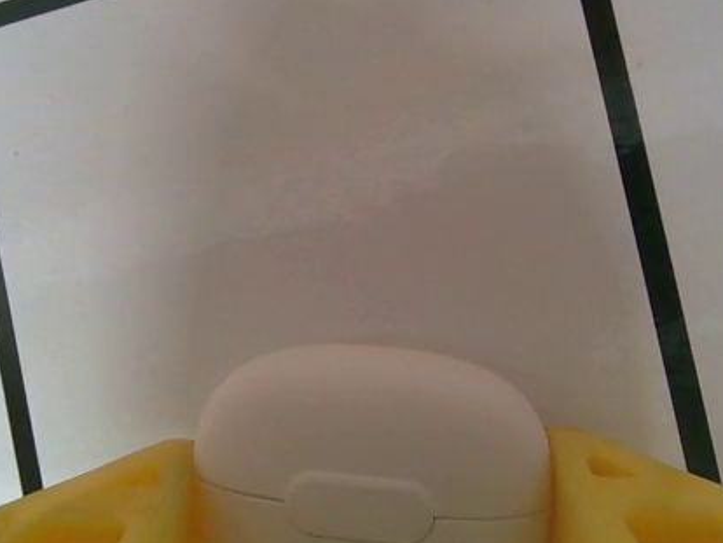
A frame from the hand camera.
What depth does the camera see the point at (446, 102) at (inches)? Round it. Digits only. 4
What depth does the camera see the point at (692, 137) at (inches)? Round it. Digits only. 4
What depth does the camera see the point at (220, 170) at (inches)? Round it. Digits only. 4
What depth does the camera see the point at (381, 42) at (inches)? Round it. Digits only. 4
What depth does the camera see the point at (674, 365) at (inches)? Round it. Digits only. 4
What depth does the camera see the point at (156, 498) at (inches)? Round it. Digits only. 3
